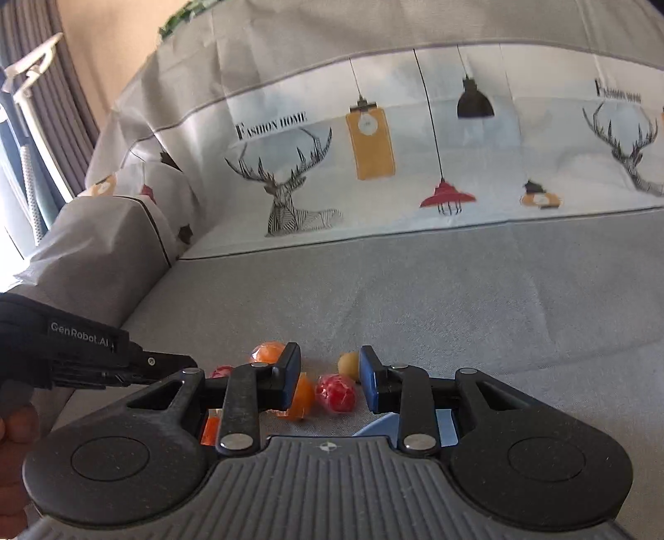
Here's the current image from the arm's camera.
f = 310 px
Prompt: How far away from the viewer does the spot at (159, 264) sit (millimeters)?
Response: 452 millimeters from the camera.

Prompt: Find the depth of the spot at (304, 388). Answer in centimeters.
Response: About 23.2 centimeters from the camera.

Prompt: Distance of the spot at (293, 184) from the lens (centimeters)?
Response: The depth is 49.5 centimeters.

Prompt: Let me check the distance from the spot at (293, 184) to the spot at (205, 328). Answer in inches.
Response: Just about 10.9 inches.

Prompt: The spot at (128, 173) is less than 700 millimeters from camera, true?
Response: Yes

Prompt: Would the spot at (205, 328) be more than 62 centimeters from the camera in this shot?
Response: No

